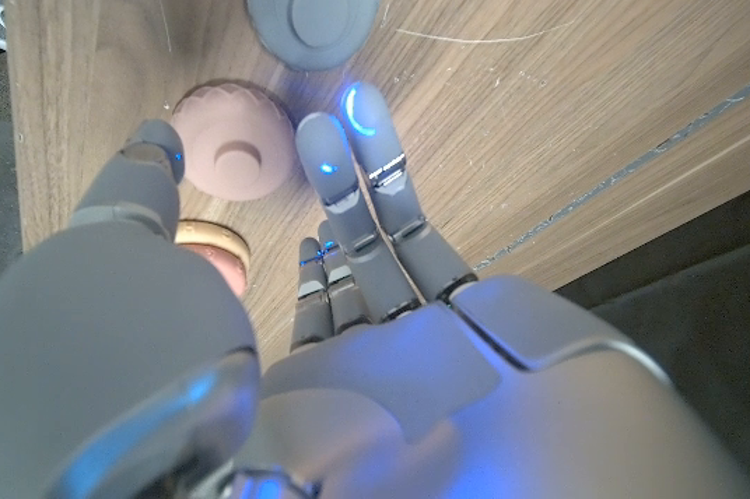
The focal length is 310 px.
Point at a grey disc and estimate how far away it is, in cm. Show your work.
Pixel: (309, 21)
Endpoints: (258, 33), (370, 33)
Span in the image = 370 - 258 = 112 px
Actual span ~ 5.3 cm
Depth = focal length * actual span / span in the image = 310 * 5.3 / 112 = 14.7 cm
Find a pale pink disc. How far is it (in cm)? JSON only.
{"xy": [237, 139], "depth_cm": 18.2}
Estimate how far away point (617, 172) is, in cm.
32.2
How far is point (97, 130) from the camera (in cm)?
17.9
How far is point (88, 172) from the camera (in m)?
0.198
